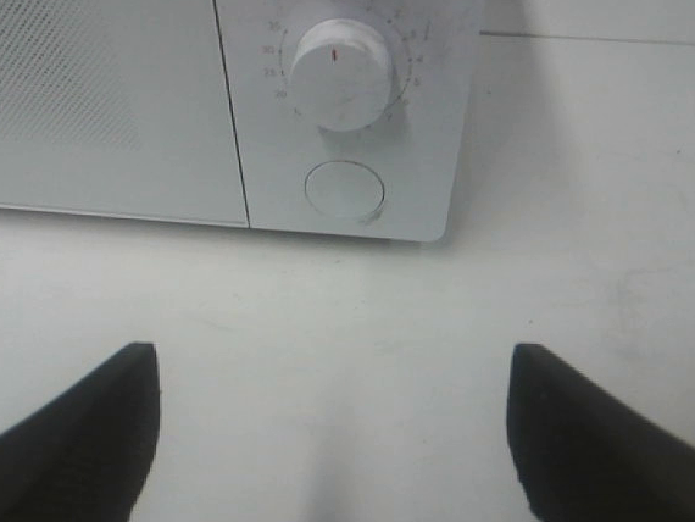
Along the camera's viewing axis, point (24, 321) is 27.5 centimetres out.
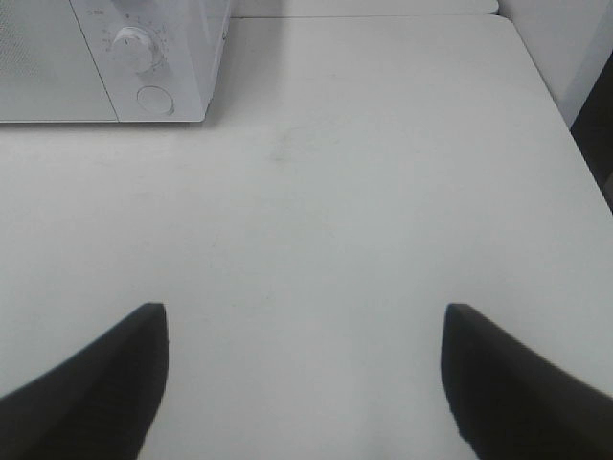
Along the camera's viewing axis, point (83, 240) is 44.0 centimetres out.
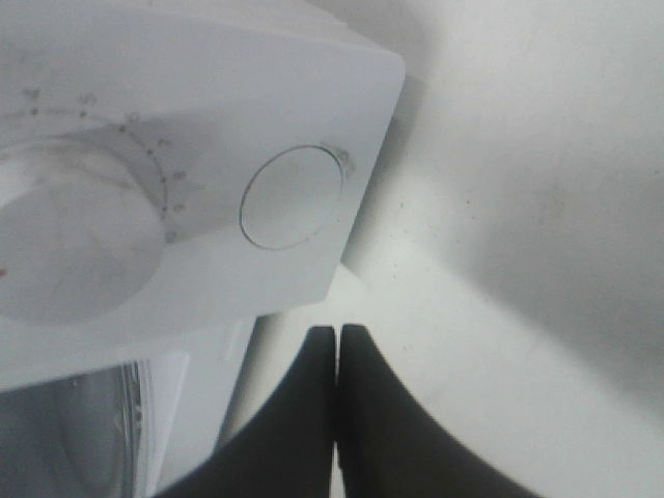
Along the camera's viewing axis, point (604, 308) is 13.1 centimetres out.
